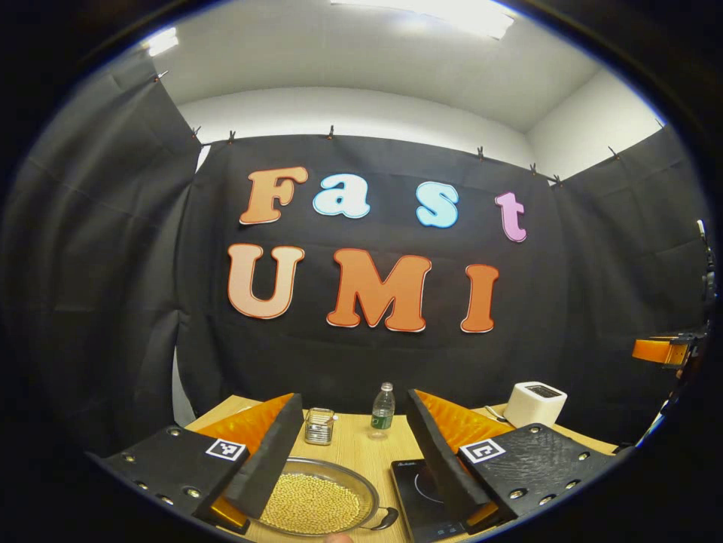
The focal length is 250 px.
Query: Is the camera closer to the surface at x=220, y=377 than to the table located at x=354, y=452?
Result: nope
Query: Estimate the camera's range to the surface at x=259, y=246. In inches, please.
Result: 34.1 inches
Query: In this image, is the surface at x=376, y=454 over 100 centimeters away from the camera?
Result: nope
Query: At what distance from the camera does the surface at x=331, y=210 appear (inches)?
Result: 34.9 inches
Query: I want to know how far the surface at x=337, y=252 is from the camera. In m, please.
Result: 0.854 meters
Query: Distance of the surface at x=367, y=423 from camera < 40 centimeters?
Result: nope
